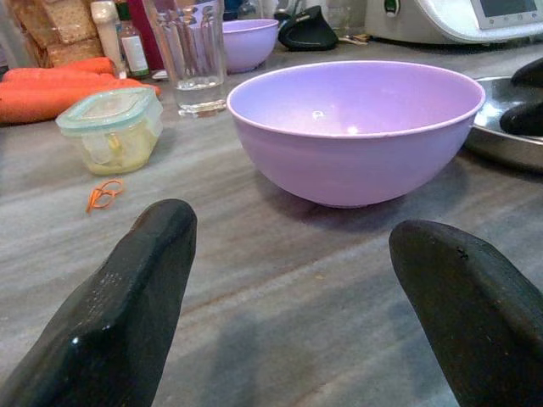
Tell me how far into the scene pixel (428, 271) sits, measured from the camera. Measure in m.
0.085 m

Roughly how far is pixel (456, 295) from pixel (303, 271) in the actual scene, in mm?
103 mm

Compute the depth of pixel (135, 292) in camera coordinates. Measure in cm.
6.0 cm

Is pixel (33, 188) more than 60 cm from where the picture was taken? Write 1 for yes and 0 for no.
0

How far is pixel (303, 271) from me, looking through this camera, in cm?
17.3 cm

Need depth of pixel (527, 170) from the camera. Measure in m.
0.213 m

